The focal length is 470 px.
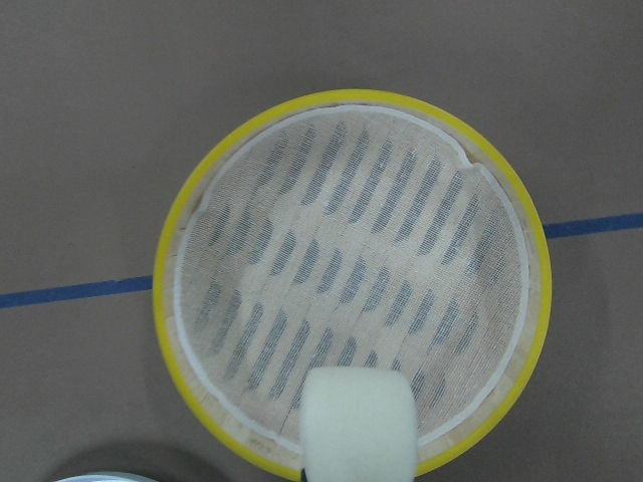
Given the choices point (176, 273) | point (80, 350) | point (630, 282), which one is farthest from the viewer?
point (80, 350)

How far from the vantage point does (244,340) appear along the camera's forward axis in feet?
0.966

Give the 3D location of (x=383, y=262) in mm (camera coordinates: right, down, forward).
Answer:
(38, 12, 289)

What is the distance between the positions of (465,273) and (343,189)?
9.2cm

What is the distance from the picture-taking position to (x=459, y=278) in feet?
0.944

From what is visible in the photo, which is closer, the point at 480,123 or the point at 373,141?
the point at 373,141

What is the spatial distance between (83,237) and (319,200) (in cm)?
17.1

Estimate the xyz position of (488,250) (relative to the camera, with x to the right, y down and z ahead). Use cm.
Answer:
(10.2, 0.5, 28.4)

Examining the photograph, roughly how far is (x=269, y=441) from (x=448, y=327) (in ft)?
0.429

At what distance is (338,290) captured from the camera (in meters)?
0.292

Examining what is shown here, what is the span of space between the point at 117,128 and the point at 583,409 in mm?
367

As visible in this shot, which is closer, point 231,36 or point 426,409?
point 426,409

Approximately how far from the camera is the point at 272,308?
0.293m

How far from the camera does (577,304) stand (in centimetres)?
30.6

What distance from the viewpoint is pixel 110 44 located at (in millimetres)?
319

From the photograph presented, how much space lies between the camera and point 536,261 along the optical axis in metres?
0.259

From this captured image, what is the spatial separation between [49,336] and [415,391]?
0.256m

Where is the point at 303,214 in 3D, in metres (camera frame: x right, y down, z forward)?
(-0.011, -0.018, 0.289)

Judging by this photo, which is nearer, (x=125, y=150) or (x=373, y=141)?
(x=373, y=141)

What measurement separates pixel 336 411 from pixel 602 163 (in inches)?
10.49

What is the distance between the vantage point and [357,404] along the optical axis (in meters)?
0.136

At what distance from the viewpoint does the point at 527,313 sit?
26.8 centimetres

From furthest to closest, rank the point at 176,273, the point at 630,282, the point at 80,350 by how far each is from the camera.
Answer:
the point at 80,350 > the point at 630,282 > the point at 176,273
